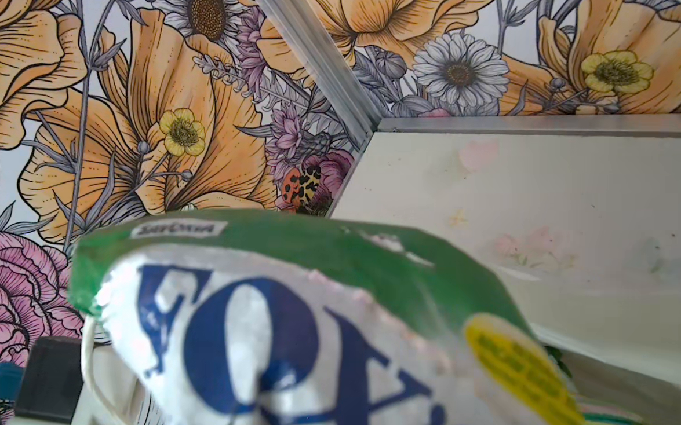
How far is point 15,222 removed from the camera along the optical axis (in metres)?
0.377

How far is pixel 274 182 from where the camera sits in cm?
61.6

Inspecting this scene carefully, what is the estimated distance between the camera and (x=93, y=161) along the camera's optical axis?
0.424 meters

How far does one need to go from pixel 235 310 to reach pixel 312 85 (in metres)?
0.620

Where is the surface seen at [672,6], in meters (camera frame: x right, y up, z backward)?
(0.276, 0.161, -0.381)

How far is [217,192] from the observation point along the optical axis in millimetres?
545

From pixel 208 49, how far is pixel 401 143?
311mm

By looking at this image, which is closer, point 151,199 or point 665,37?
point 665,37

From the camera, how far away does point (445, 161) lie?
0.567 meters

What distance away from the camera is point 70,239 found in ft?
1.368

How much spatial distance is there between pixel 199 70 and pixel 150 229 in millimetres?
489

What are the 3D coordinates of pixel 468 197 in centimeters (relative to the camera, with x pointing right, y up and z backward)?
(15.8, 1.5, -51.7)

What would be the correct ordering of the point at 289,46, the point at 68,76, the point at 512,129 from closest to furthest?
the point at 68,76 < the point at 512,129 < the point at 289,46

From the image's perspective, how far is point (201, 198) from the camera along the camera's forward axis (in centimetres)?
52.8

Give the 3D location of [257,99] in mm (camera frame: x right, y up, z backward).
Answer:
(-126, 152, -573)

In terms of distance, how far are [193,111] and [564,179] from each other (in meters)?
0.450

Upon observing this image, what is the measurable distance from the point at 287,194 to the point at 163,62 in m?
0.258

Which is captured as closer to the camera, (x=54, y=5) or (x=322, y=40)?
(x=54, y=5)

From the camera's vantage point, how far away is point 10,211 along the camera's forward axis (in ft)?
1.222

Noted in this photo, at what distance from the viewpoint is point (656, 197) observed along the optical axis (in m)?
0.408

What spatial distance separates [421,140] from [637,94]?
24.5 centimetres

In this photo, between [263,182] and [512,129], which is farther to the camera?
[263,182]

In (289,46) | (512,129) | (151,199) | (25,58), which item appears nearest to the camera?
(25,58)
